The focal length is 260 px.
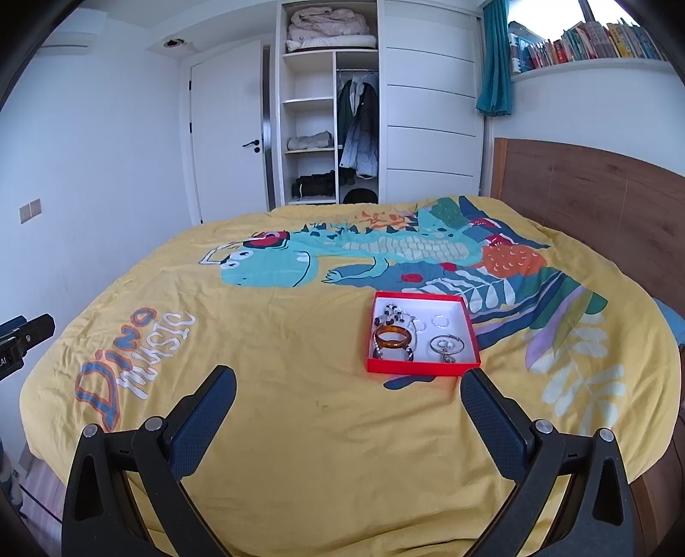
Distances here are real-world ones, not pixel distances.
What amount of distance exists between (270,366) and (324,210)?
3.374ft

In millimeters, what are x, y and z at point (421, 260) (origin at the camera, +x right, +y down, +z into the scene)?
(229, -102, 811)

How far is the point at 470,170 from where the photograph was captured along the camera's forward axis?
158.2 cm

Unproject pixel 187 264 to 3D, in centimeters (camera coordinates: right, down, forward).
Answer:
(-60.0, -10.4, 84.9)

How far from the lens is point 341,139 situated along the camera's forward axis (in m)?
1.595

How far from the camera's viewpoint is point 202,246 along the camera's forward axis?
1014mm

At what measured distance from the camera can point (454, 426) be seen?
339 mm

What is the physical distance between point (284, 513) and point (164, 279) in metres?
0.820

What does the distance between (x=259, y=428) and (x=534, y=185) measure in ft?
4.776

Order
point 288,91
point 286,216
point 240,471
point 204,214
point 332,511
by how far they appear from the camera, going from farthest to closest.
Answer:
point 204,214, point 288,91, point 286,216, point 240,471, point 332,511

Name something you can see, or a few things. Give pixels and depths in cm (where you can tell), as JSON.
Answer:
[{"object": "red box", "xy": [421, 367], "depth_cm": 42.9}, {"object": "amber bangle", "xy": [392, 336]}]

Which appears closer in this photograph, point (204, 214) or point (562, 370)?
point (562, 370)

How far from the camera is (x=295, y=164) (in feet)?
6.121

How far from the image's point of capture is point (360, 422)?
36.1 centimetres

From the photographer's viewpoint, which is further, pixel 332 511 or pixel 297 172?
pixel 297 172

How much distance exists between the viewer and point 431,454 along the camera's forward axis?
0.999ft

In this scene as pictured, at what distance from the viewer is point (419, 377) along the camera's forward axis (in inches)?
16.94

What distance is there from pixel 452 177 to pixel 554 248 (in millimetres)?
1192
